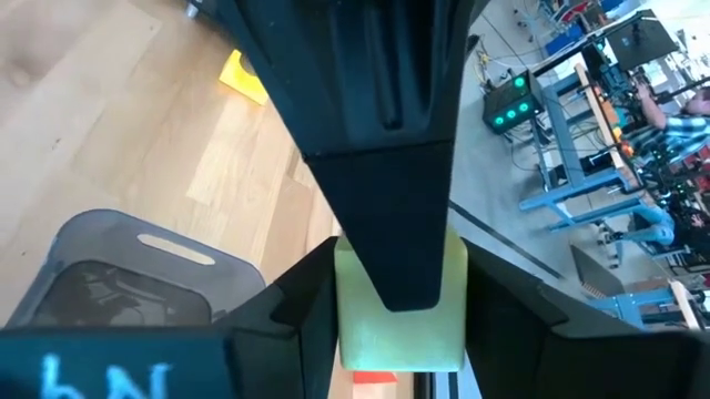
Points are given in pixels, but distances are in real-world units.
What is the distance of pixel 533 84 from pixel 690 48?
1580 millimetres

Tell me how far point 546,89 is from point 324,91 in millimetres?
4282

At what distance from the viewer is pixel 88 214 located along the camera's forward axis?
22.1cm

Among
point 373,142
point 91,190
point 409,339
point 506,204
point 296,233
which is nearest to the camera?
point 373,142

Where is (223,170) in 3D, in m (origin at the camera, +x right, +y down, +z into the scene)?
(-0.145, -0.031, 0.391)

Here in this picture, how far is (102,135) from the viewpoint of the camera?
32.0 cm

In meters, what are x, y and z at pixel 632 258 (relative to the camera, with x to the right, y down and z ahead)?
(3.182, 0.689, 4.070)

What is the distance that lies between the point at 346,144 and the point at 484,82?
427.1 cm

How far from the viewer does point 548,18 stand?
17.111 feet

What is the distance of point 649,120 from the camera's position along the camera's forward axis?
2985mm

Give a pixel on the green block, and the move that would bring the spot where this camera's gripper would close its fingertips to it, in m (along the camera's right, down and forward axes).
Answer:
(401, 321), offset (0.000, 0.012, -0.022)

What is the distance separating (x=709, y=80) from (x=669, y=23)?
0.947 m

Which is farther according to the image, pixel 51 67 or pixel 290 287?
pixel 51 67

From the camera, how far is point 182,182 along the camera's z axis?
35.5 cm

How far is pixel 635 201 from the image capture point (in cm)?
291.6

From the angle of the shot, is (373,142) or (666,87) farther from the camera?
(666,87)

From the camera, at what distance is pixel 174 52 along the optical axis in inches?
15.81

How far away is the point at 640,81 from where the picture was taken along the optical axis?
3305 mm
